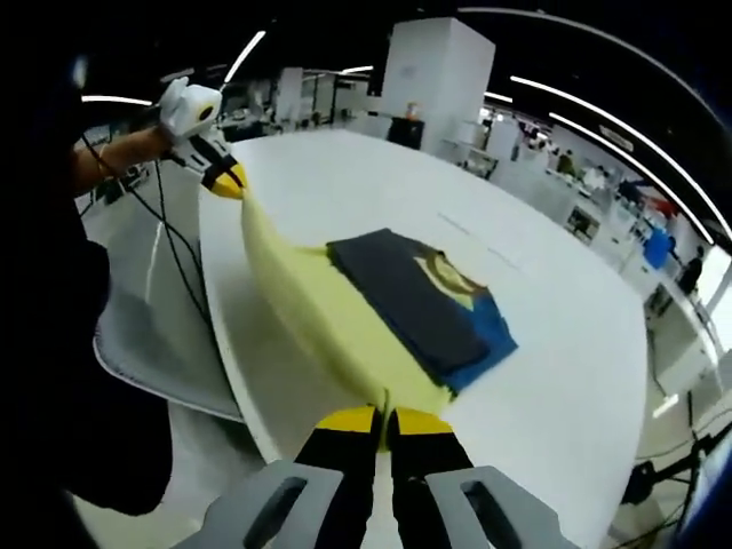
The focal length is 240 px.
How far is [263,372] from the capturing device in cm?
24.9

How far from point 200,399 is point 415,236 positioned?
1.556ft

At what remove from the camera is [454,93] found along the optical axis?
6.832ft

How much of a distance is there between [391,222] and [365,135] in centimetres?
148.1

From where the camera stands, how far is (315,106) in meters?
3.993

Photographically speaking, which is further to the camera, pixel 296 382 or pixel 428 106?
pixel 428 106

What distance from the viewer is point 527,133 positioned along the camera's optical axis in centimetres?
318.1

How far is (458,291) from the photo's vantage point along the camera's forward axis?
386mm

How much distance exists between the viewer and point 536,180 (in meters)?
0.880

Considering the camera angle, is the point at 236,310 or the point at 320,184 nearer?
the point at 236,310

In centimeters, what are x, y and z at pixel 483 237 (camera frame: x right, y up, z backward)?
(26.1, 14.4, -56.0)

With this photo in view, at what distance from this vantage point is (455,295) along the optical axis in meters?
0.377

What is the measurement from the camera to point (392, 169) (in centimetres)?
87.1

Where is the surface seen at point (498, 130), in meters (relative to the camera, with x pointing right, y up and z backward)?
(1.194, 1.646, -1.820)

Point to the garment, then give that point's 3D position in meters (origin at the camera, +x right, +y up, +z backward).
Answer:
(423, 303), at (0.065, -0.014, -0.353)

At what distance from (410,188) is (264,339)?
2.124 ft

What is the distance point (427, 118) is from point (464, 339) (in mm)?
2917

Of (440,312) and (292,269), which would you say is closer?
(292,269)
